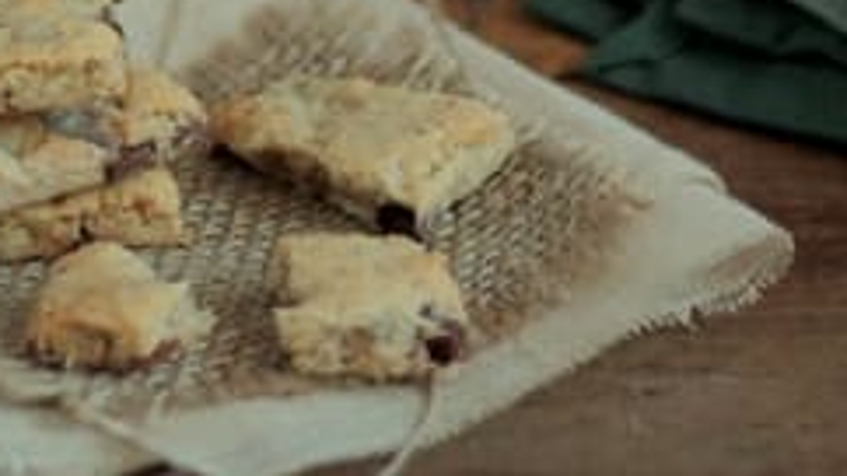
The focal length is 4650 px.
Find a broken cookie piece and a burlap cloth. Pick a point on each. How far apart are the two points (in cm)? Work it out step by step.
Broken cookie piece: pixel (369, 145), depth ≈ 77.4 cm
Burlap cloth: pixel (232, 397), depth ≈ 73.1 cm
Gap across the image ≈ 4.3 cm
Depth gap = 77.4 − 73.1 = 4.3 cm
Distance = √(gap across the image² + depth gap²) = √(4.3² + 4.3²) = 6.1 cm
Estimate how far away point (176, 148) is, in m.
0.776
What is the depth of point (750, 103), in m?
0.814
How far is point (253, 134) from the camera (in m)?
0.784
